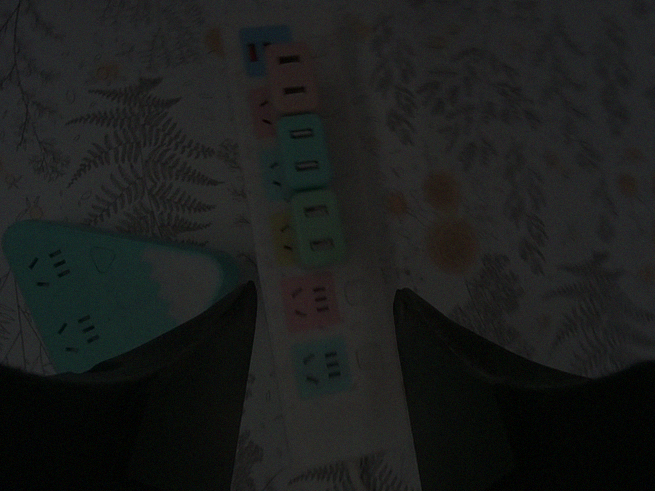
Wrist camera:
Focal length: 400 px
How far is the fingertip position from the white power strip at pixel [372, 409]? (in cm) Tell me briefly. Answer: The fingertips are 13.9 centimeters from the white power strip at pixel [372, 409].
